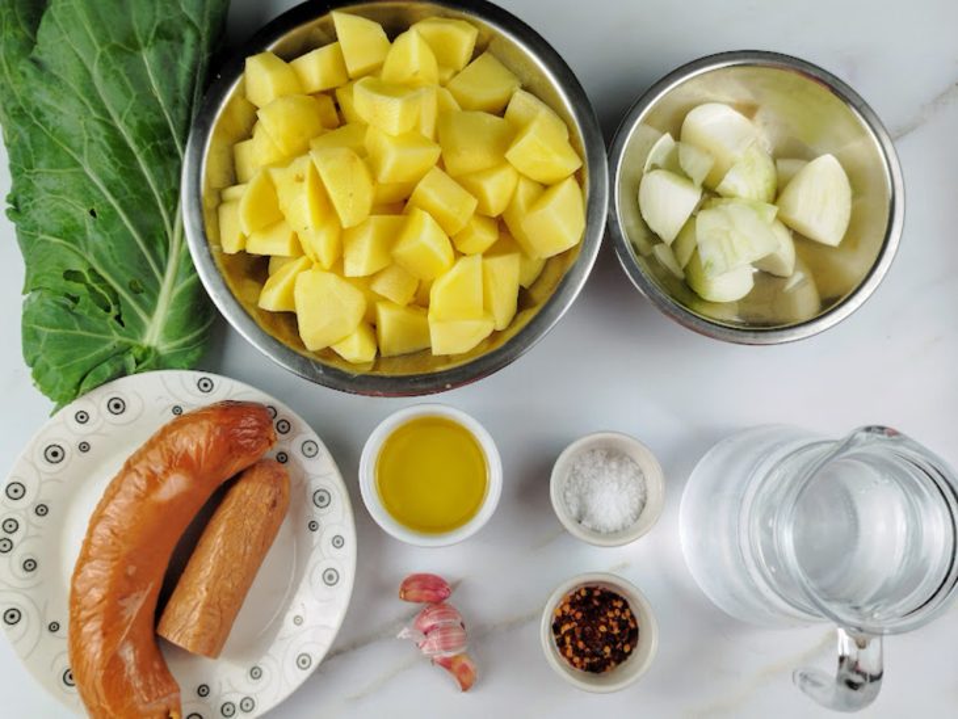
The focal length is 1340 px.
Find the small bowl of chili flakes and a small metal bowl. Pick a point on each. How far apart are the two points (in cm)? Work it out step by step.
Small bowl of chili flakes: pixel (599, 633), depth ≈ 70.4 cm
Small metal bowl: pixel (790, 133), depth ≈ 72.5 cm
Gap in the image plane ≈ 28.6 cm
Depth gap = 72.5 − 70.4 = 2.1 cm
Distance = √(gap in the image plane² + depth gap²) = √(28.6² + 2.1²) = 28.7 cm
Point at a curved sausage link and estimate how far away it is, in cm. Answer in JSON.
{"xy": [148, 551], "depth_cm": 67.9}
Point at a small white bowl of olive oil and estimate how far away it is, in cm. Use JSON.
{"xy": [431, 475], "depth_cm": 72.4}
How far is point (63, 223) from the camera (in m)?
0.702
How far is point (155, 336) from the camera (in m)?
0.717
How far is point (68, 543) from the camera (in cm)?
71.2
